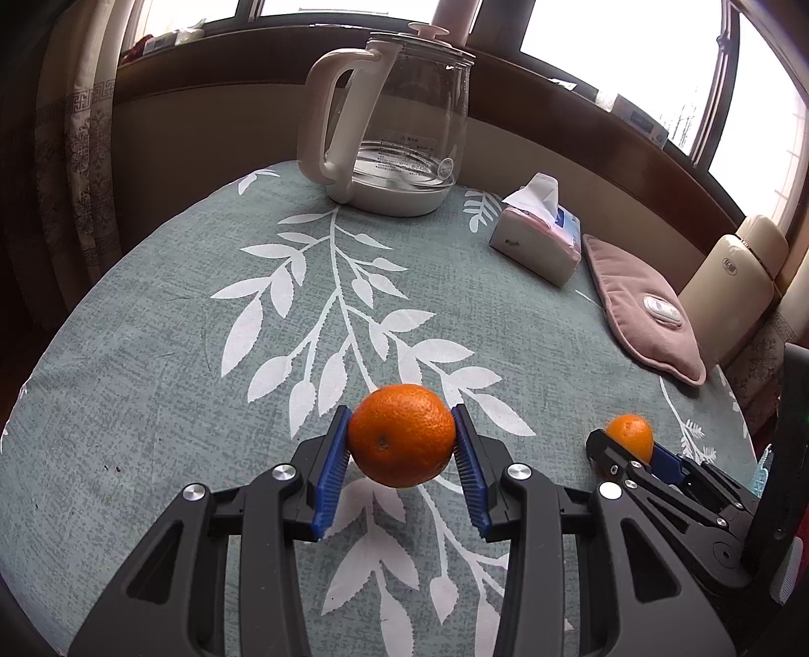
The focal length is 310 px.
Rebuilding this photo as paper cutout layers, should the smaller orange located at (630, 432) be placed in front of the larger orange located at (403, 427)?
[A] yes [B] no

[B]

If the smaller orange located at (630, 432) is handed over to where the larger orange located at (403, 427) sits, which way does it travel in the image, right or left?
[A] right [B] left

[B]

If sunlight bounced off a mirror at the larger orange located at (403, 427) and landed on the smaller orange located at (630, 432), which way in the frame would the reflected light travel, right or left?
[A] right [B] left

[A]

